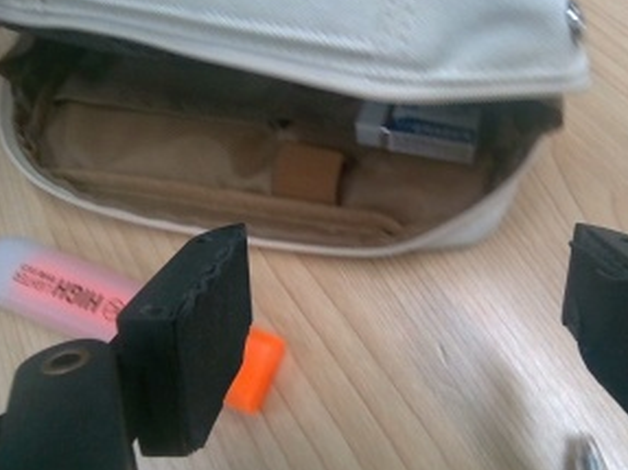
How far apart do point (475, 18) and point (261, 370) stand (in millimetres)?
112

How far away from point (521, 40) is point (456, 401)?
0.102 m

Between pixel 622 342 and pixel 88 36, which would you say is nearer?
pixel 622 342

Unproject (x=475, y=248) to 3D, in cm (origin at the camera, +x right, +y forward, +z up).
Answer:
(5.6, 16.0, -0.5)

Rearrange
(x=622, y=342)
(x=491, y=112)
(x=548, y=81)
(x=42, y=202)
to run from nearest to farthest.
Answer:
(x=622, y=342) → (x=548, y=81) → (x=491, y=112) → (x=42, y=202)

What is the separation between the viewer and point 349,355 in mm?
154

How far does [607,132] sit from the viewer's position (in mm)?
169

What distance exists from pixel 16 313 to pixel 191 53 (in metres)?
0.120

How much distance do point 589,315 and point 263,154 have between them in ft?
0.434

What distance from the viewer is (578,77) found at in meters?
0.103

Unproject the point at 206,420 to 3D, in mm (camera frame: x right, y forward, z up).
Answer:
(-16, 75, -28)

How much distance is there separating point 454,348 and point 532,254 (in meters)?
0.043

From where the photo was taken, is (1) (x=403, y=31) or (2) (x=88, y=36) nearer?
(1) (x=403, y=31)

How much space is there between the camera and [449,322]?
15.1 centimetres

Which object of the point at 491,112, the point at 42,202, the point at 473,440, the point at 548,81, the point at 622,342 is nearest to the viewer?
the point at 622,342

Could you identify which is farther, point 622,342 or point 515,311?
point 515,311

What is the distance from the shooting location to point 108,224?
19.9 centimetres

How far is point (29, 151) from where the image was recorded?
0.209 meters

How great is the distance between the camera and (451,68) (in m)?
0.106

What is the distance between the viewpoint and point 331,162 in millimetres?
165

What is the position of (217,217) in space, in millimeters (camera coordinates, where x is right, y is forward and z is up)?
(-35, 180, 7)

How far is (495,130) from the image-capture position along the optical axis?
157 millimetres

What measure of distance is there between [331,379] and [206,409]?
8.2 centimetres
